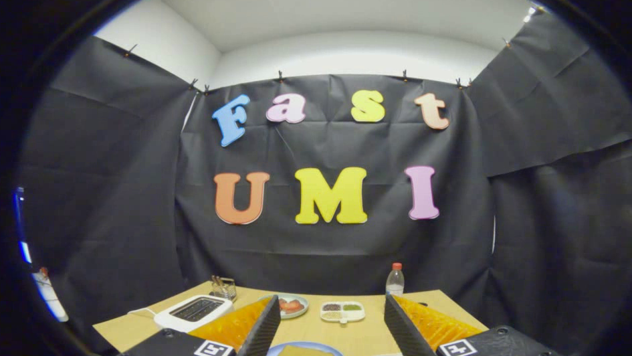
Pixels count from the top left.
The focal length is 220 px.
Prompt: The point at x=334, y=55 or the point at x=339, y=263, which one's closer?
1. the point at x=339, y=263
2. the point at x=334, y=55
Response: 1. the point at x=339, y=263

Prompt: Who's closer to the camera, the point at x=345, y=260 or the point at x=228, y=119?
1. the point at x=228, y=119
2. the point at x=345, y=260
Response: 2. the point at x=345, y=260

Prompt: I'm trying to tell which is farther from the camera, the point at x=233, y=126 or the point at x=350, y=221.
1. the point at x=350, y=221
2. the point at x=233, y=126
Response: 2. the point at x=233, y=126

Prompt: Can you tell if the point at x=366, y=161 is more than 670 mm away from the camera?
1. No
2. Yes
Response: 2. Yes

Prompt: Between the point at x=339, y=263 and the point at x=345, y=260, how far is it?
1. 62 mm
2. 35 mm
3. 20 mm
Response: 2. 35 mm

